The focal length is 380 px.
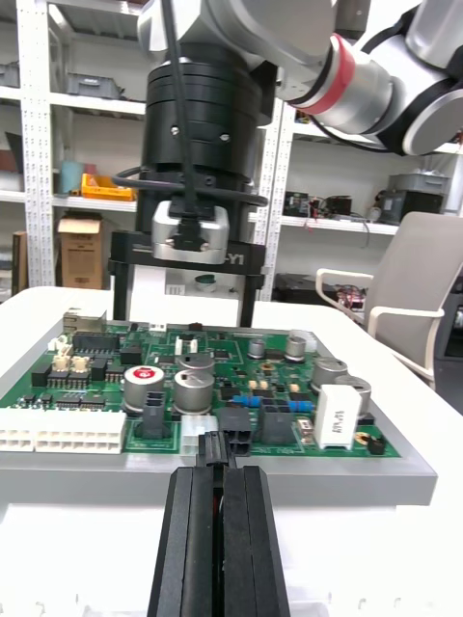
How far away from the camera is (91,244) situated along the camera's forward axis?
98.38 inches

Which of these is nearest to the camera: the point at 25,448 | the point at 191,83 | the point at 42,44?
the point at 25,448

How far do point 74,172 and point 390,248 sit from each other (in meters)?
1.995

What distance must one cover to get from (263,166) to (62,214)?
136.8 centimetres

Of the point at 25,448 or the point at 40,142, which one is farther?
the point at 40,142

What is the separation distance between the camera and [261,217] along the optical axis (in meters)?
2.574

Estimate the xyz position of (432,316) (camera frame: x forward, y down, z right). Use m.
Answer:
(1.156, 0.030, 0.628)

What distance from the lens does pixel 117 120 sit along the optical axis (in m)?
2.665

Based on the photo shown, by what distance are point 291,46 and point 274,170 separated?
2.358 metres

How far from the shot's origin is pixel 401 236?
4.985ft

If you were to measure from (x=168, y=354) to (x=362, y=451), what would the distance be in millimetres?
129

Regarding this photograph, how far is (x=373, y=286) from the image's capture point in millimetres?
1554

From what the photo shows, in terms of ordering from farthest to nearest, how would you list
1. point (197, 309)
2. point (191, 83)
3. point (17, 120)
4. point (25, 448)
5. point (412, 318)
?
point (17, 120), point (412, 318), point (197, 309), point (191, 83), point (25, 448)

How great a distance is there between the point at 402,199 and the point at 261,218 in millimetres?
1039

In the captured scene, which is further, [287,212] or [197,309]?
[287,212]

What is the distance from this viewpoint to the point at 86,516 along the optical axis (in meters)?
0.152

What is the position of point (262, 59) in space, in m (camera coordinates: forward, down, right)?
(0.273, -0.181, 0.025)

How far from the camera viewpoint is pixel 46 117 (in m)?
2.192

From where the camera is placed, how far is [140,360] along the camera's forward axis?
0.225 metres

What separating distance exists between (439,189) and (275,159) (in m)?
1.181

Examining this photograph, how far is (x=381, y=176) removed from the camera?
3.043 metres

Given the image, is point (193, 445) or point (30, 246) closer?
point (193, 445)

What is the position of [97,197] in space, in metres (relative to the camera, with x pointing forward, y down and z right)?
(2.398, -0.700, -0.828)
